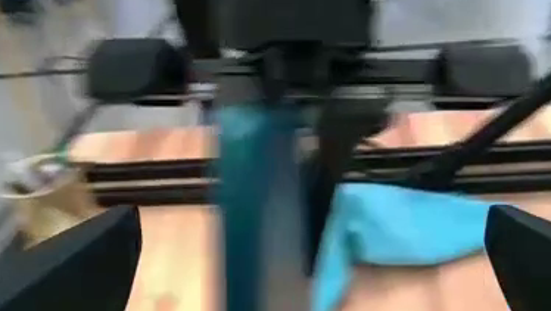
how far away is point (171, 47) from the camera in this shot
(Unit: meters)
0.200 m
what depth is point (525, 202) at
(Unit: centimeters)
54.2 cm
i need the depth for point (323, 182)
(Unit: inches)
7.9 in
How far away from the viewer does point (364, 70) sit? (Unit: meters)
0.194 m
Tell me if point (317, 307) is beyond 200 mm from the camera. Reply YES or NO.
YES
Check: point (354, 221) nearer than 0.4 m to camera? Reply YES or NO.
NO
